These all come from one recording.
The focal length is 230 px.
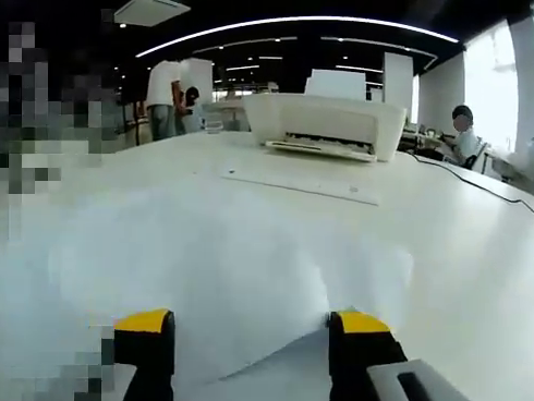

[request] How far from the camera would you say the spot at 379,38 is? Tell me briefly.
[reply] 349.2 cm.
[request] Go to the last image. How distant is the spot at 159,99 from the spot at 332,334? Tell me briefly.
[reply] approx 269.5 cm
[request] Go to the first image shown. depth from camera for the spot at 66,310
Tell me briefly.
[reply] Approximately 9.7 cm.
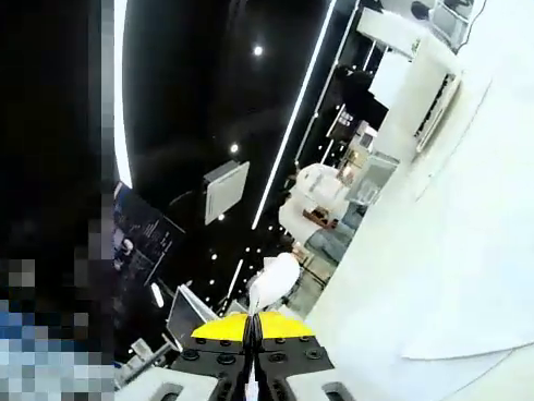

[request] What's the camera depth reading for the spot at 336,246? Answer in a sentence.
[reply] The camera is 260.5 cm from the spot at 336,246.
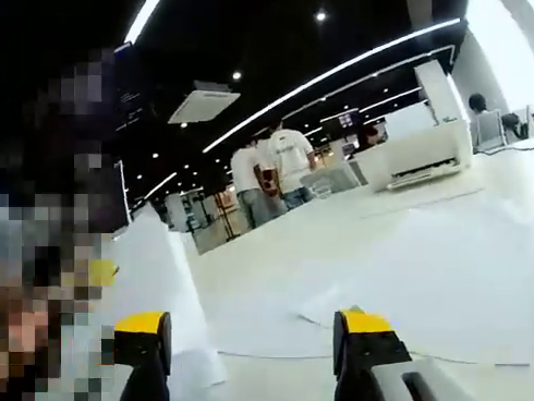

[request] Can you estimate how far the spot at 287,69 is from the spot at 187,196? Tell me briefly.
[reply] Around 337.4 cm.
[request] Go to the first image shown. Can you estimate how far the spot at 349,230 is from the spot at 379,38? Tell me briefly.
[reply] About 529.6 cm.
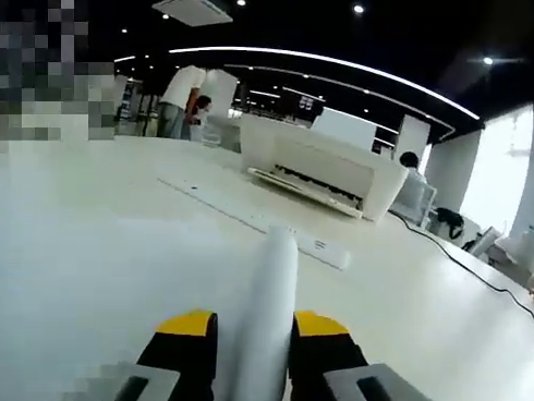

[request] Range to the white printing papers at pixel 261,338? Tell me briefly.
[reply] Looks like 8.7 cm.
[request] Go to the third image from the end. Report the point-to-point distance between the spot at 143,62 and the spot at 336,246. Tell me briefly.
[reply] Close to 285.9 cm.
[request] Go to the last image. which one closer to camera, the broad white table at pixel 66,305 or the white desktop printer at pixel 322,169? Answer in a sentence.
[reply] The broad white table is closest.
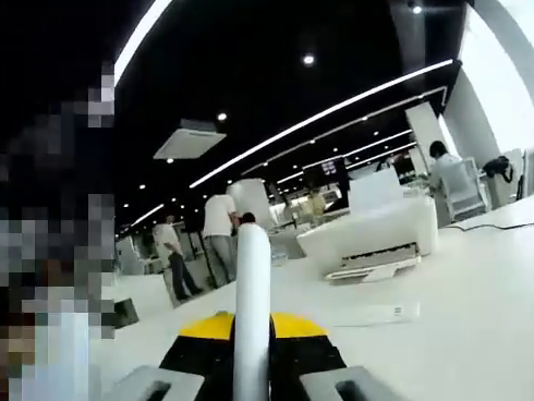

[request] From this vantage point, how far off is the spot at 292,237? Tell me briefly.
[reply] Around 112.1 cm.
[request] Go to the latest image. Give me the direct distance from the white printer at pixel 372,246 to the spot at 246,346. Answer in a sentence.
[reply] That's roughly 62.8 cm.
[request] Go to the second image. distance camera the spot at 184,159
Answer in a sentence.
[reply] It's roughly 293.1 cm from the lens.
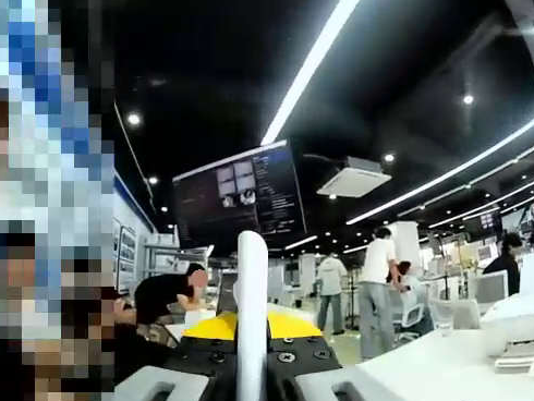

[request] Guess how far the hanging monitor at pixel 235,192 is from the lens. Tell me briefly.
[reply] 90.9 cm or so.
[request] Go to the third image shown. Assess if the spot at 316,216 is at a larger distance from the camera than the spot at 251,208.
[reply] No
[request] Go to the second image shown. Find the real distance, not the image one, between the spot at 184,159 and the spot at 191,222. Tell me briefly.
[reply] About 128.4 cm.
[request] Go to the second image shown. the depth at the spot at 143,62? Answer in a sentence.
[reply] The camera is 163.5 cm from the spot at 143,62.
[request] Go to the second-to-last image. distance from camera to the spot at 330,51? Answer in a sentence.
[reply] I'd say 252.5 cm.
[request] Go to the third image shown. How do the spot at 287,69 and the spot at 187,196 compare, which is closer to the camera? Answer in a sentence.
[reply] The nearer one is the spot at 287,69.
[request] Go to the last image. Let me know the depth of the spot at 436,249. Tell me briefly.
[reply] About 270.6 cm.
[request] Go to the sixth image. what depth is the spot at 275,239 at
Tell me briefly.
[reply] Looks like 83.3 cm.
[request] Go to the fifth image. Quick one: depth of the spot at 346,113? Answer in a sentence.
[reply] Its depth is about 471.1 cm.
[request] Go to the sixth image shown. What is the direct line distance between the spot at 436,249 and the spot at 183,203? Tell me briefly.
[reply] Roughly 347.6 cm in a straight line.
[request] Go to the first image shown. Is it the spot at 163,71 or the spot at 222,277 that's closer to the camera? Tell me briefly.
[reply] Closer: the spot at 222,277
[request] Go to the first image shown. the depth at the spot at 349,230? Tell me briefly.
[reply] Estimated at 21.9 cm.
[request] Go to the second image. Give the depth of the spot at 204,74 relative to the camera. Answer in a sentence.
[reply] It's roughly 232.4 cm from the lens.
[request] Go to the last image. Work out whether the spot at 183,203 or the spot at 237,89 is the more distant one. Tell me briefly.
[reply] The spot at 237,89, by depth.
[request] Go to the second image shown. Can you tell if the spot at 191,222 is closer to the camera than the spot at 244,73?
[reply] No
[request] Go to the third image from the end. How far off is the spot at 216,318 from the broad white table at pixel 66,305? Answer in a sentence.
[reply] I'd say 8.7 cm.
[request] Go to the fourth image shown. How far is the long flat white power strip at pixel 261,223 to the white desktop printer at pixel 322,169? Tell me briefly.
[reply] Estimated: 31.1 cm.
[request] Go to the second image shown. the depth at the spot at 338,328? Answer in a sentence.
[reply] It's 33.2 cm away.
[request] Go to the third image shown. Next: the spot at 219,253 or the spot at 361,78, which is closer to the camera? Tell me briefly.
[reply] Should be the spot at 219,253.
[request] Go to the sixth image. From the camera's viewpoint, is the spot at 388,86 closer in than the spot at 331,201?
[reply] Yes
